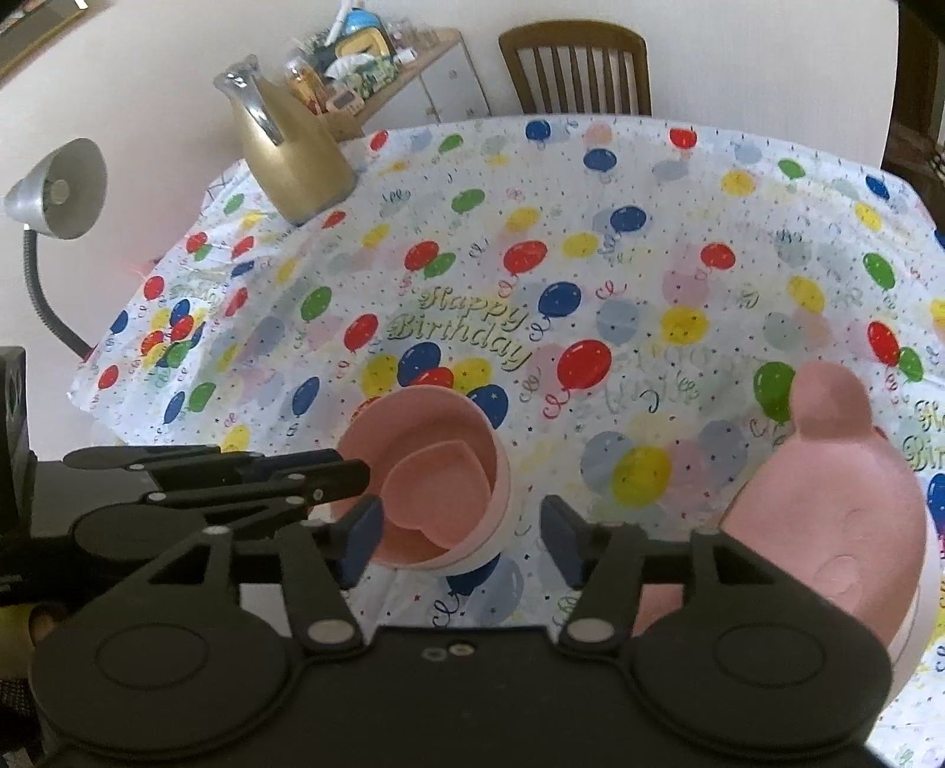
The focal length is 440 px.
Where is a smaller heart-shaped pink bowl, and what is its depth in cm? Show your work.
Pixel: (437, 479)
Edge pixels: (417, 531), (461, 442)
Apparent size = √((461 - 417)² + (531 - 442)²) = 99 px
Actual size ≈ 6.4 cm
Depth = focal length · actual size / apparent size = 440 · 6.4 / 99 = 28.4 cm
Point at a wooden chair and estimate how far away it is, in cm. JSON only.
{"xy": [576, 71], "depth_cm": 95.8}
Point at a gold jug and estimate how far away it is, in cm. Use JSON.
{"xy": [290, 160], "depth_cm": 54.1}
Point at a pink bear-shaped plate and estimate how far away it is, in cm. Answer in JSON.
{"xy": [827, 503], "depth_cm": 21.1}
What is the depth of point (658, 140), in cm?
47.3
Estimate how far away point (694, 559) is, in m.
0.073
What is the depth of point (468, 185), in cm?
53.7
